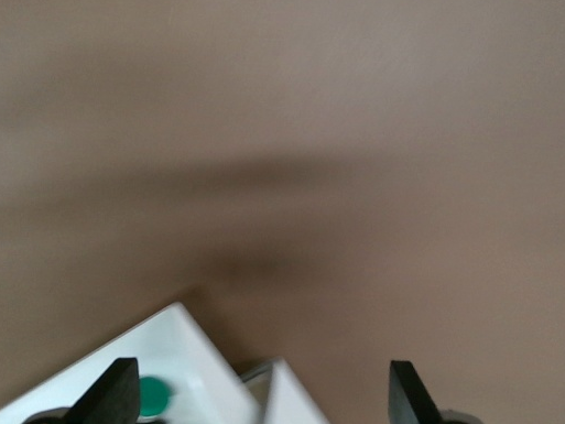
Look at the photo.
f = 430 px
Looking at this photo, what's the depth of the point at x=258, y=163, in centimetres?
39.2 centimetres

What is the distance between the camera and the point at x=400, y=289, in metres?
0.412 metres

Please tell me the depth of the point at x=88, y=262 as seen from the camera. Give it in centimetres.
42.7 centimetres

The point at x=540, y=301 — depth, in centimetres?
40.4 centimetres

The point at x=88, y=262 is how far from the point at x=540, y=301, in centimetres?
44.6 centimetres

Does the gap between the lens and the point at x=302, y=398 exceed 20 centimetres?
yes

